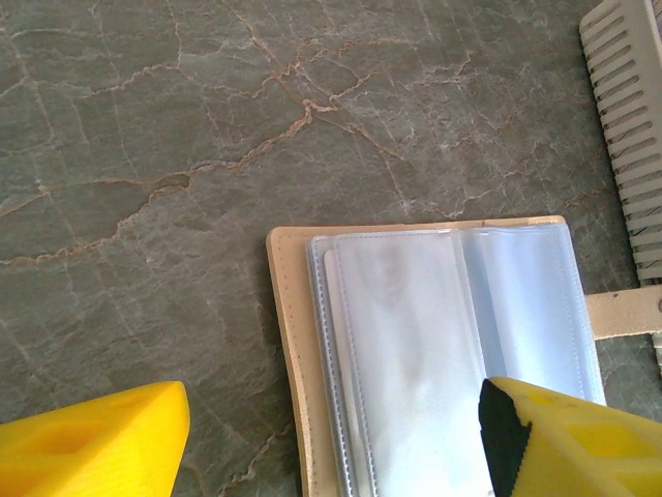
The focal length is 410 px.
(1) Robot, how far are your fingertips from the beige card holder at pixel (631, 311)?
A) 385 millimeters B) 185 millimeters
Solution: B)
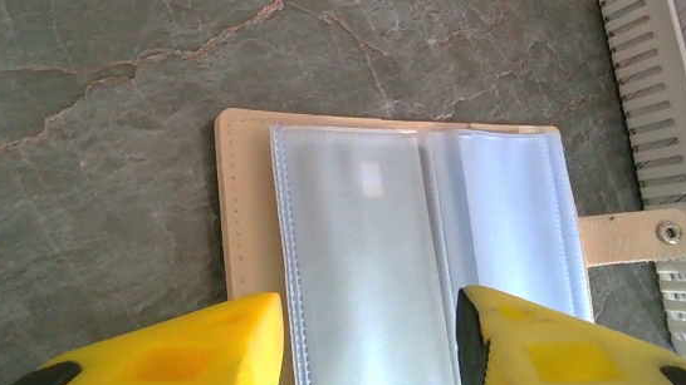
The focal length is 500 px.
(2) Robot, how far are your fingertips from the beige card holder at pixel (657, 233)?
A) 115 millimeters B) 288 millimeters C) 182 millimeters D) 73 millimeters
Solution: C)
